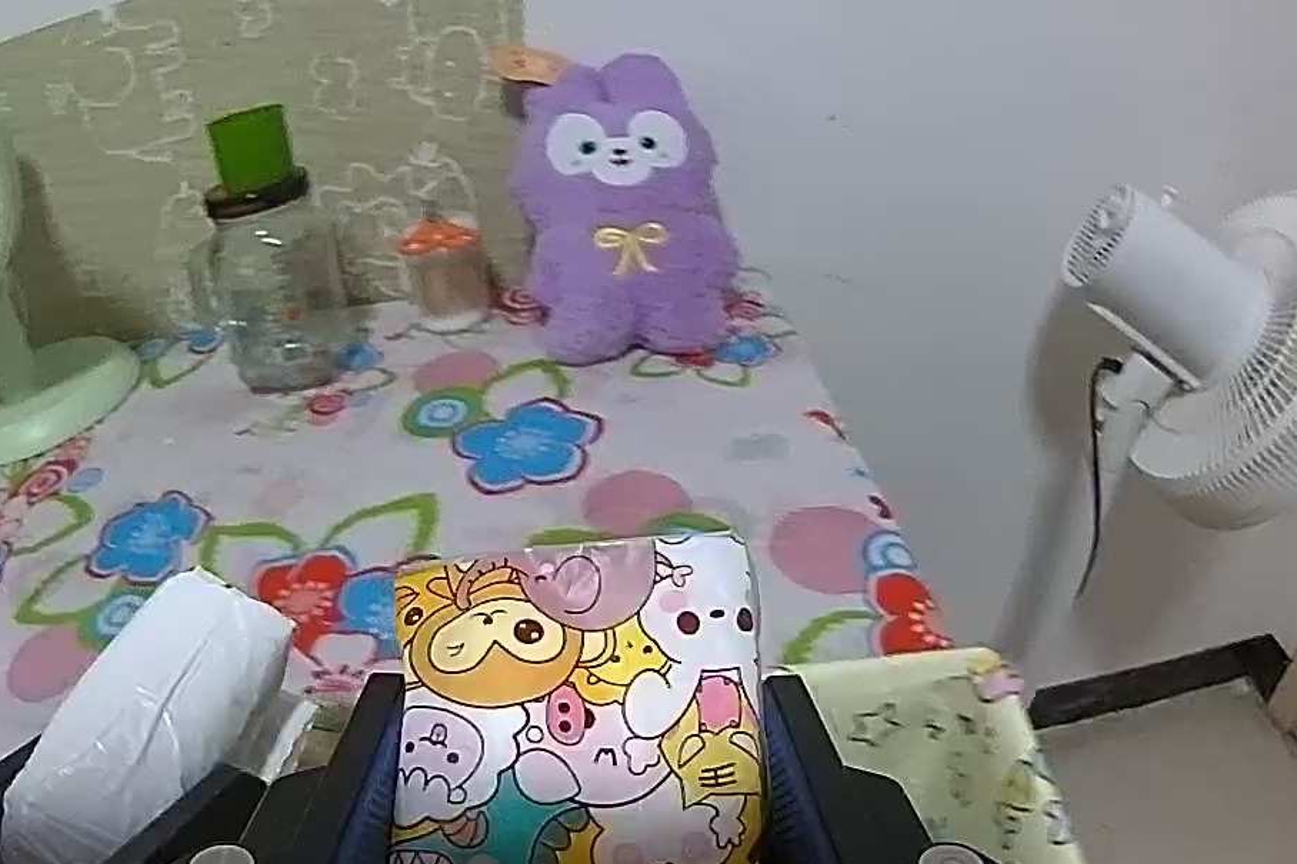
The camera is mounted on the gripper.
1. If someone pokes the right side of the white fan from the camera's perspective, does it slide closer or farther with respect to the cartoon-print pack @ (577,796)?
Closer
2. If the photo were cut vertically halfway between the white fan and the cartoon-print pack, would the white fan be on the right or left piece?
Right
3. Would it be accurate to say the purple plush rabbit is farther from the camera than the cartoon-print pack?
Yes
